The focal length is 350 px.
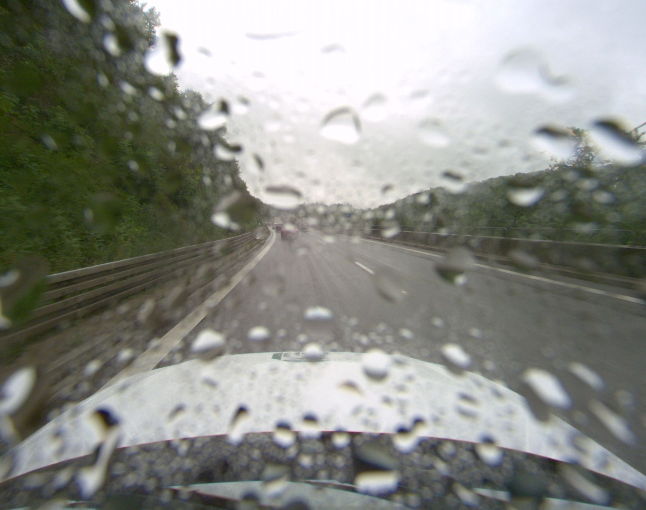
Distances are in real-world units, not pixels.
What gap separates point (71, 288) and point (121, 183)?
1037cm

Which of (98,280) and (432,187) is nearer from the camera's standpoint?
(98,280)

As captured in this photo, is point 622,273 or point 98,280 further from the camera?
point 622,273

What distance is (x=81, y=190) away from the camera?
9.17m

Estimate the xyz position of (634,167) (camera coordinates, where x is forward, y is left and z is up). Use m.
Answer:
(19.82, -16.63, 4.76)

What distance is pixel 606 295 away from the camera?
7484 millimetres

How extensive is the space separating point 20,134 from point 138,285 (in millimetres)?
7506

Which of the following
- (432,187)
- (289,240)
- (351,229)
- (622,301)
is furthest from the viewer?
(351,229)

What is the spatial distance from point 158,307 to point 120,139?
10.6m

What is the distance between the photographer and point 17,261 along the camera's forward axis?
5.02 meters

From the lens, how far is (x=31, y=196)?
6769mm

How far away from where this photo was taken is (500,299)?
698 cm

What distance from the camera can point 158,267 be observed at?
7.67 meters

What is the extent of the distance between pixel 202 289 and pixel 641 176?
24.3 meters

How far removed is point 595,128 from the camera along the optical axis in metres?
21.5

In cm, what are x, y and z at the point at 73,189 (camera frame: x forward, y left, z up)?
(829, 645, 166)

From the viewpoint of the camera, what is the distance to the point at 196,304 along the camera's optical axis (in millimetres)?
6665

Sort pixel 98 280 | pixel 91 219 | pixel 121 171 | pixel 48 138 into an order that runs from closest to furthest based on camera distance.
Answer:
pixel 98 280, pixel 91 219, pixel 48 138, pixel 121 171

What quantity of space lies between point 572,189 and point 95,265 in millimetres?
27244

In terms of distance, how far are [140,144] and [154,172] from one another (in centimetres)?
311

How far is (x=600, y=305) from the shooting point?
21.8 feet

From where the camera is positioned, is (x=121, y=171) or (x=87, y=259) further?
(x=121, y=171)

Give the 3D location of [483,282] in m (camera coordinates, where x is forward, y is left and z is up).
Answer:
(9.26, -3.98, -0.65)
